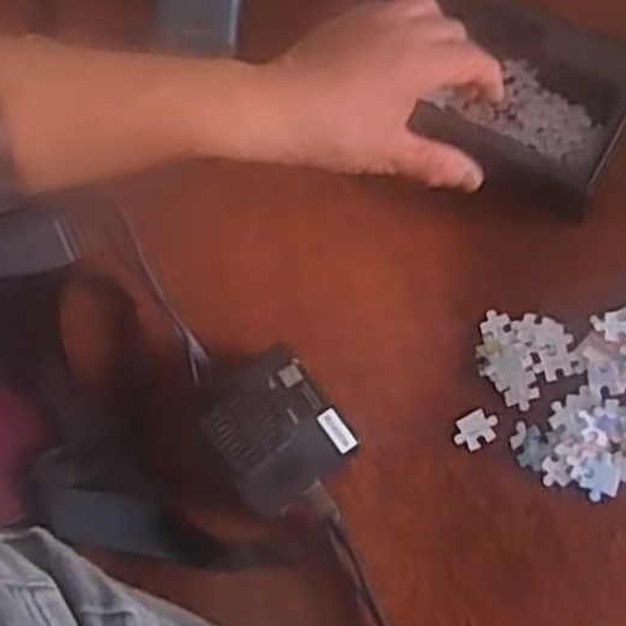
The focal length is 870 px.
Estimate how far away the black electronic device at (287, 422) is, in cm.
50.8
